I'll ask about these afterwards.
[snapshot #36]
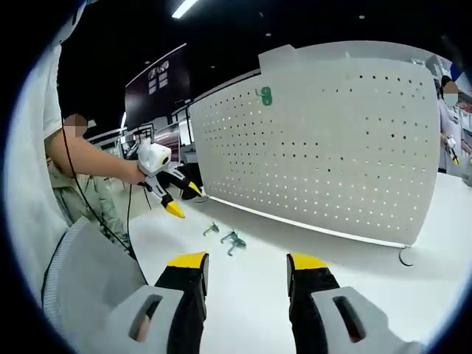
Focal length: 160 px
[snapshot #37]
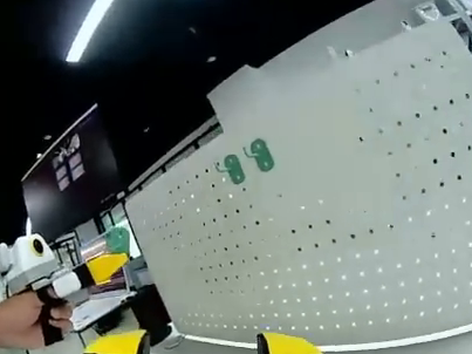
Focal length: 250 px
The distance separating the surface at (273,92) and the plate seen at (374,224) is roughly 285 cm.
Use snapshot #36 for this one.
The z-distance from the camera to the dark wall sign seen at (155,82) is 62 cm.
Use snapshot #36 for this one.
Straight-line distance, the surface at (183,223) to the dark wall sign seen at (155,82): 76 cm.
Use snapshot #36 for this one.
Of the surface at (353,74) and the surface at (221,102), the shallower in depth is the surface at (353,74).
